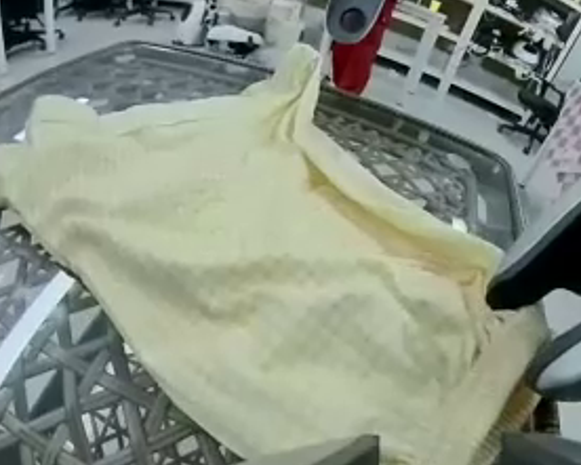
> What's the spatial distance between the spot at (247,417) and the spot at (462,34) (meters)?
3.678
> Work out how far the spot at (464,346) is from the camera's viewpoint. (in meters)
0.113
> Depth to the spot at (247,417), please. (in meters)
0.105
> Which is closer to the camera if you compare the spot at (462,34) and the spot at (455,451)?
spot at (455,451)
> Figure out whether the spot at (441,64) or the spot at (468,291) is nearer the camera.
spot at (468,291)
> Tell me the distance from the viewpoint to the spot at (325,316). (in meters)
0.120
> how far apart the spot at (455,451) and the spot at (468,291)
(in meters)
0.080
